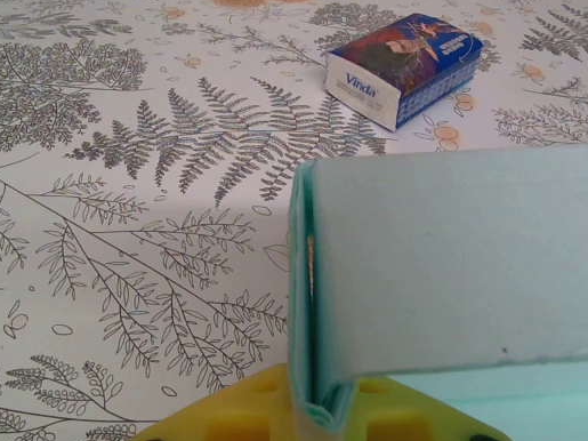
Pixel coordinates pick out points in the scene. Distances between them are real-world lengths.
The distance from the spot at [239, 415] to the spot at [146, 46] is eleven inches.
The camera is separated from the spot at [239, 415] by three inches.
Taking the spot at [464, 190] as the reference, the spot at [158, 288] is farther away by four inches.
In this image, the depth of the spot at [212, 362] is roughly six inches.
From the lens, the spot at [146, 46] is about eleven inches away.
